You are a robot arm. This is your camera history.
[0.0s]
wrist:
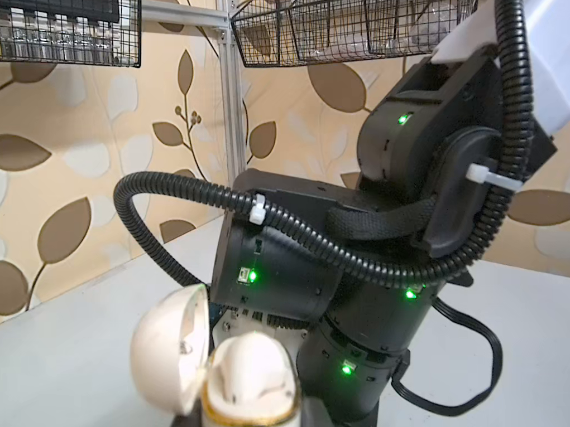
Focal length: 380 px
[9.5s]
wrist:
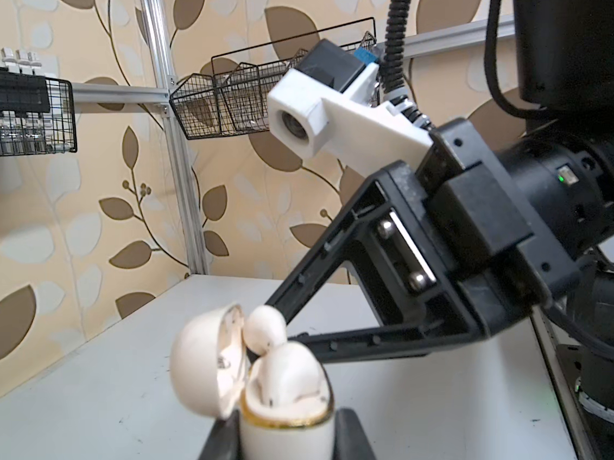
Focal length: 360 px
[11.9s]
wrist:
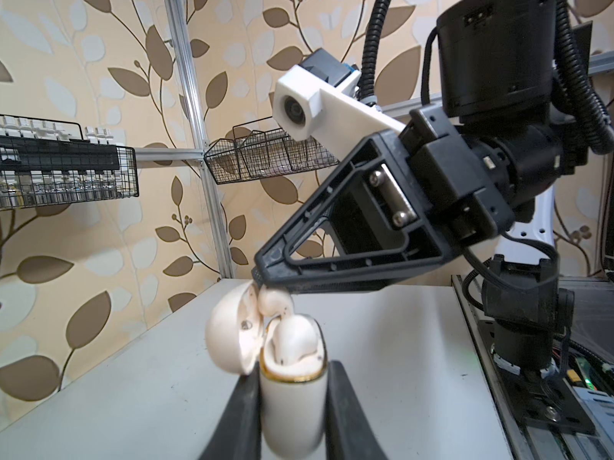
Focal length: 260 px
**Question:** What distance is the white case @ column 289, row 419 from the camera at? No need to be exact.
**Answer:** Approximately 7 cm

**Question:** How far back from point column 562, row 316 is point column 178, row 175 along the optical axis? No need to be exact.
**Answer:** Approximately 46 cm

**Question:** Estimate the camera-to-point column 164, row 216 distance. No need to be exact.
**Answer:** Approximately 72 cm

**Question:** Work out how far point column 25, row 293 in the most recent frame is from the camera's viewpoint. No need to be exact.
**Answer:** Approximately 45 cm

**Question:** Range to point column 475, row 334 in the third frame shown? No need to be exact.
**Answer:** Approximately 46 cm

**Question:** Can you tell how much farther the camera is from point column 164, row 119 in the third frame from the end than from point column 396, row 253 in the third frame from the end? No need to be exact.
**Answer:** Approximately 54 cm

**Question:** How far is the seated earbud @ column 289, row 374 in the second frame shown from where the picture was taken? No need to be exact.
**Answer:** Approximately 8 cm

